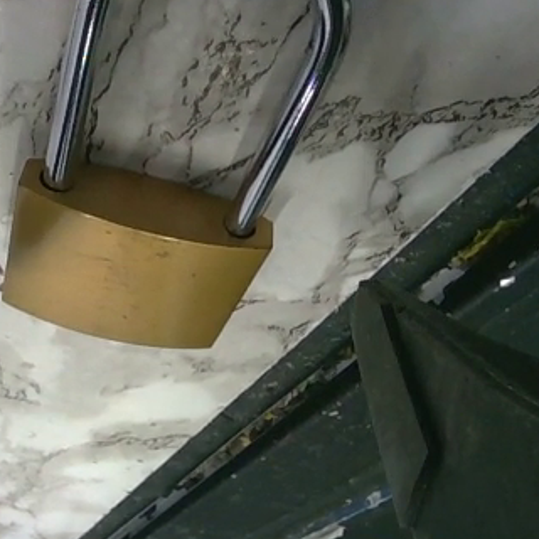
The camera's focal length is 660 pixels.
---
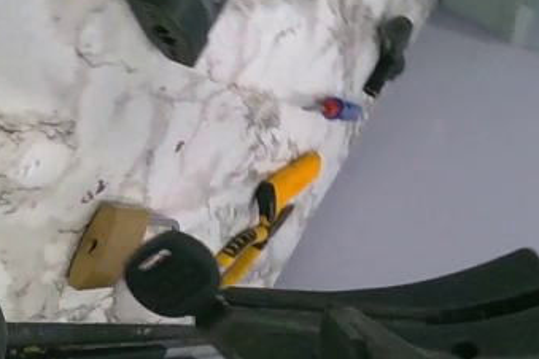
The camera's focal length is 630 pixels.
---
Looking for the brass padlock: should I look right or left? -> left
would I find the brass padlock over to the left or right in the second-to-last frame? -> left
